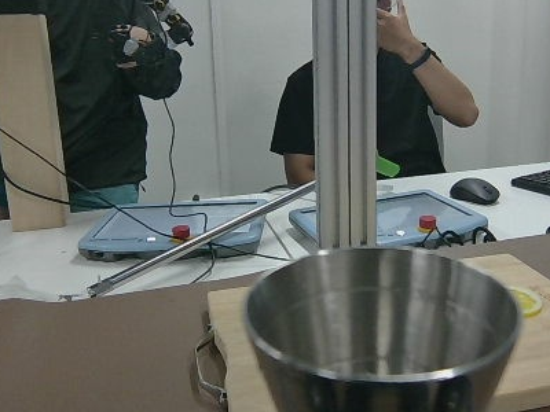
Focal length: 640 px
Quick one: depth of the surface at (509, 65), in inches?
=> 108.9in.
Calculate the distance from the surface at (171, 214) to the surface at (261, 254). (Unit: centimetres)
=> 22.9cm.
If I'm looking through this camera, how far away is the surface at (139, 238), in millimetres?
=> 1085mm.
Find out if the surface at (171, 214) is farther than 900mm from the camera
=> Yes.
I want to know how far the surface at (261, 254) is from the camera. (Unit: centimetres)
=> 105.0cm.
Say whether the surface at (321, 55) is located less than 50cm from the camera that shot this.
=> No.
